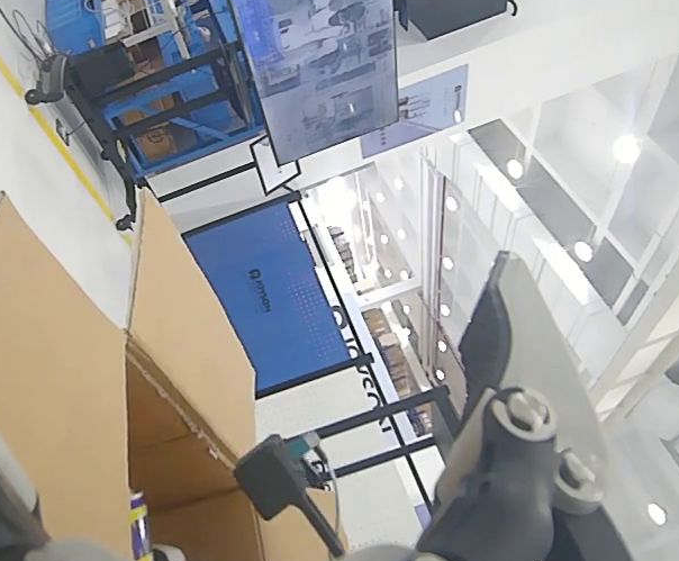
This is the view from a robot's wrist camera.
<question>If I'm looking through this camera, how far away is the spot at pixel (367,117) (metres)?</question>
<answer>3.50 metres</answer>
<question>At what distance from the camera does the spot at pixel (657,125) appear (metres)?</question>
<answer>4.95 metres</answer>
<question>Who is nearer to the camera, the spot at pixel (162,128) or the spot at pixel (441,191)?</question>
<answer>The spot at pixel (162,128)</answer>
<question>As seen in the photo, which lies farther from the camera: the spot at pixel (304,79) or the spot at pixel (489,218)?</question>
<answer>The spot at pixel (489,218)</answer>
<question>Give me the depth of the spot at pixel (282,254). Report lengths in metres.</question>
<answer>4.02 metres</answer>
